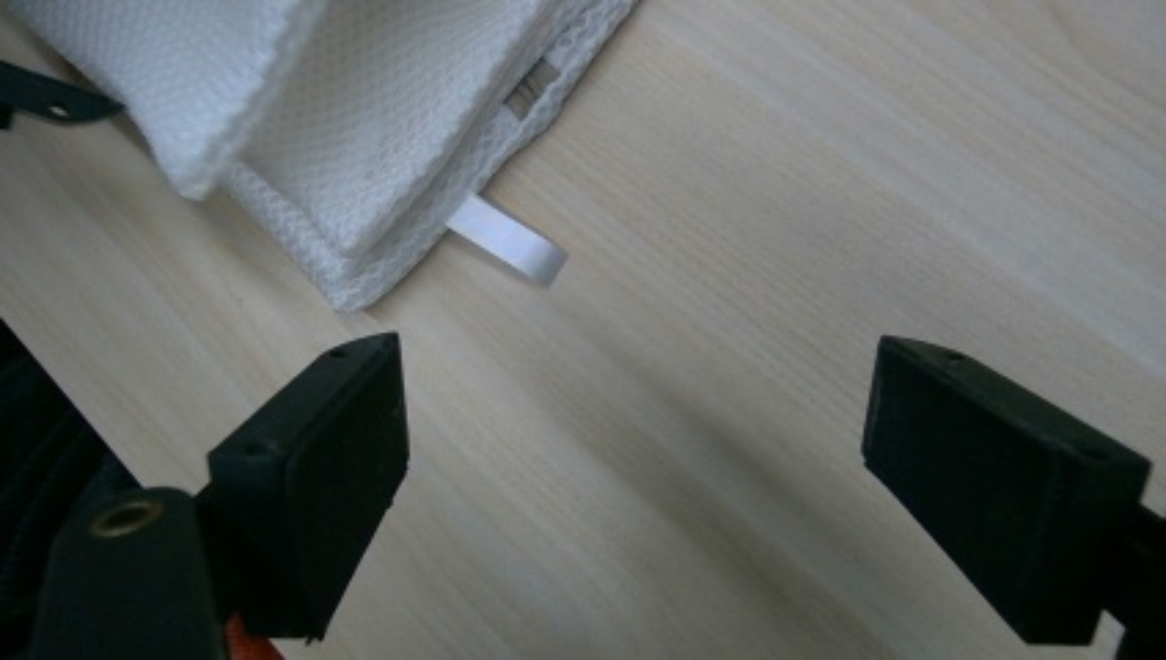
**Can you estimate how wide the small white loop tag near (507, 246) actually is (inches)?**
about 0.5 inches

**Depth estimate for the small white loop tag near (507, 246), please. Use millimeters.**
about 157 millimeters

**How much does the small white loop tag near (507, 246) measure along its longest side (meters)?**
about 0.032 meters

